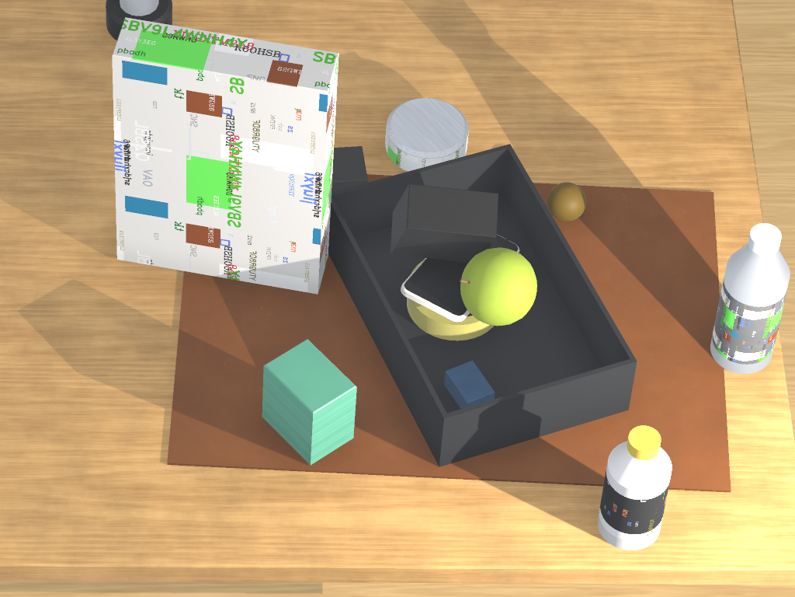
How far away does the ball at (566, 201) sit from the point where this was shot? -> Roughly 10.4 ft
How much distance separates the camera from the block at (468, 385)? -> Roughly 9.9 ft
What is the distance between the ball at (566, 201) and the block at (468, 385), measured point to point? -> Roughly 0.8 ft
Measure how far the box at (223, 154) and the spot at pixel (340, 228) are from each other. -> Roughly 0.5 ft
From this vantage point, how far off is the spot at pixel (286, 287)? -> Roughly 10.2 ft
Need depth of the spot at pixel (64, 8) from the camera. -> Roughly 11.0 ft
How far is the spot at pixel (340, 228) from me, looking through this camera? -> Roughly 10.1 ft
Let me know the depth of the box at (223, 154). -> Roughly 9.8 ft
